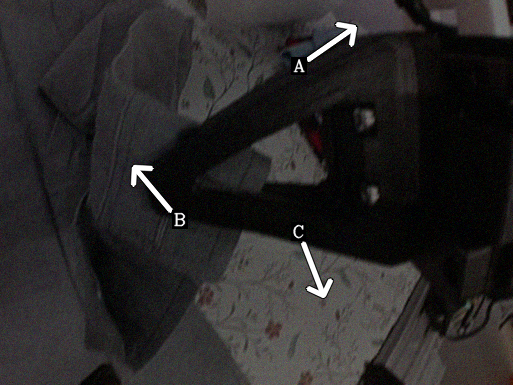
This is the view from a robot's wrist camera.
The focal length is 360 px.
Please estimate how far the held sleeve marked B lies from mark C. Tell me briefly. roughly 29.1 cm
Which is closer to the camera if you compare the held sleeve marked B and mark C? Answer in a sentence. Pretty sure it's the held sleeve marked B.
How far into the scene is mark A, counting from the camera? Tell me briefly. Looks like 39.5 cm.
